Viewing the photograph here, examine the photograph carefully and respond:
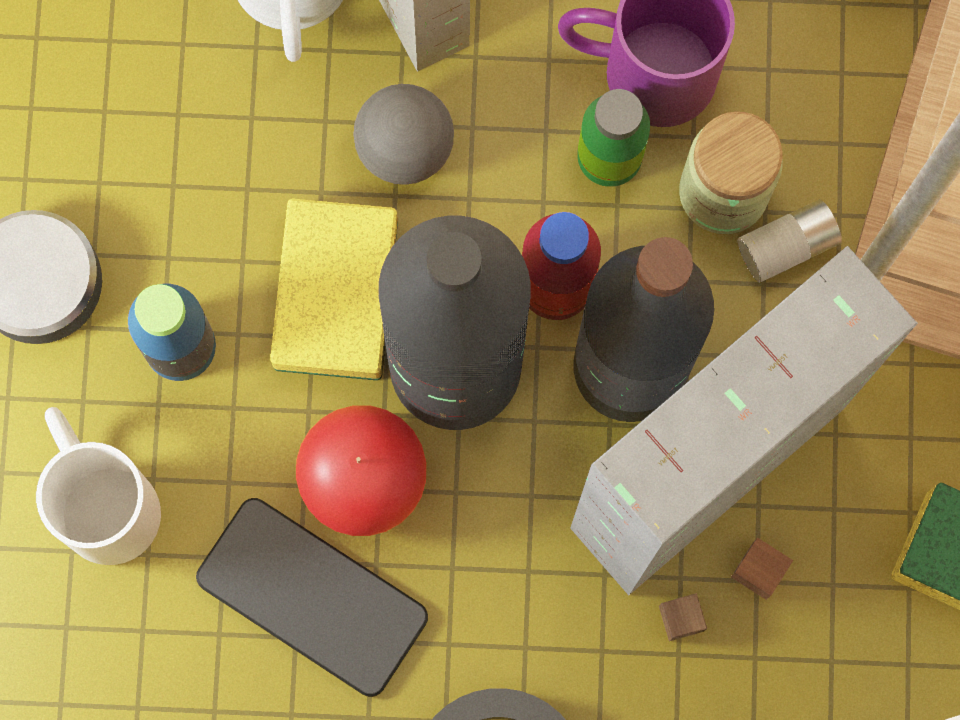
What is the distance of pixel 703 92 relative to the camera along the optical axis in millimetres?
1675

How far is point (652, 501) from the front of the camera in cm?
139.4

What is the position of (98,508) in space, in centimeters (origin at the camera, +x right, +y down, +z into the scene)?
(-25.0, 9.7, 167.3)

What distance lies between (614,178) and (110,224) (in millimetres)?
339

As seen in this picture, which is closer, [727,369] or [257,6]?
[727,369]

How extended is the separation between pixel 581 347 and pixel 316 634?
258mm

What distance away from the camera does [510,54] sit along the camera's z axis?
5.702 ft

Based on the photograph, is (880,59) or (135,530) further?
(880,59)

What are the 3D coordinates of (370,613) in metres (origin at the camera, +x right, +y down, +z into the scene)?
(-0.071, 0.165, 1.657)

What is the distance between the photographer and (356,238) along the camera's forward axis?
168.2cm

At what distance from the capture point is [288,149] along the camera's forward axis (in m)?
1.724

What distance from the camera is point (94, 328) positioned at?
5.578 feet

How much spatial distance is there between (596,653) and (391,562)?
0.146 m

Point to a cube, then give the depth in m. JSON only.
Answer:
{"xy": [762, 568], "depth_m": 1.645}

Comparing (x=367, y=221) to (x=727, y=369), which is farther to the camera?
(x=367, y=221)

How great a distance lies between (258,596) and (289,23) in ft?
1.224

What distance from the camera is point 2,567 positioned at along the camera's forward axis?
1.670 m

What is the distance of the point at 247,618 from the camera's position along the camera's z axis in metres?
1.658
